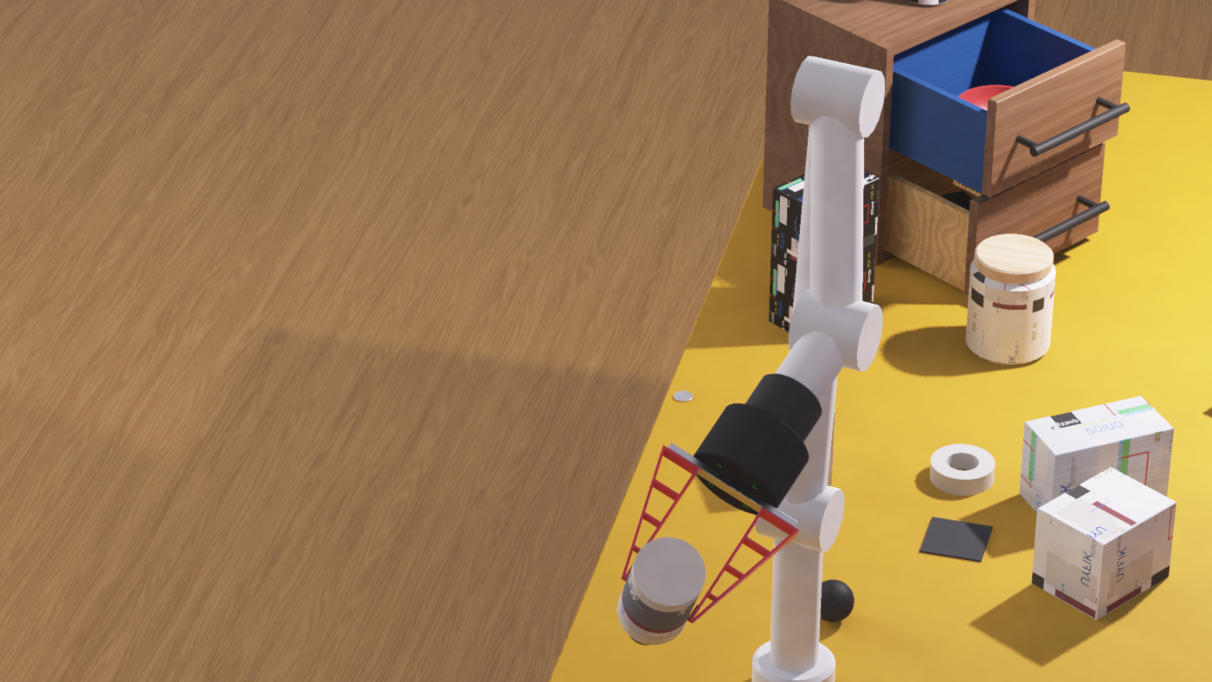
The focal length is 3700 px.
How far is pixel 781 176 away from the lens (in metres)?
4.058

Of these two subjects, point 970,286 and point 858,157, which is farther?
point 970,286

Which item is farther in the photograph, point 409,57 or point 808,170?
point 409,57

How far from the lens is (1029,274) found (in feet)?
12.346

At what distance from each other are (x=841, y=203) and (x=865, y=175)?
2.546 feet

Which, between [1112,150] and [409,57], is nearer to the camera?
[1112,150]

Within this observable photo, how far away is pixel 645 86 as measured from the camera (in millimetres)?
6194

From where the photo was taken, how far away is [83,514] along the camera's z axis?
5.108m

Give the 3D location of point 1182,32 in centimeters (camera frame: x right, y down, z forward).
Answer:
(99.3, -53.1, 637.4)

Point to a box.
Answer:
[1103,543]

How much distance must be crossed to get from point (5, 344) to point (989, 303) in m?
2.132

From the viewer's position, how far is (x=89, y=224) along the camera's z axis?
5.792 meters

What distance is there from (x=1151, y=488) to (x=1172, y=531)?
12.7 centimetres

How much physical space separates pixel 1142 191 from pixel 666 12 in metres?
2.383

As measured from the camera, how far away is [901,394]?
3772 mm

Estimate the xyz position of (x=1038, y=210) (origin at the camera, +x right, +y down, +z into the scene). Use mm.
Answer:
(460, -139, 3938)

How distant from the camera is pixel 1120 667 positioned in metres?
3.378

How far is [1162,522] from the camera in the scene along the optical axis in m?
3.452
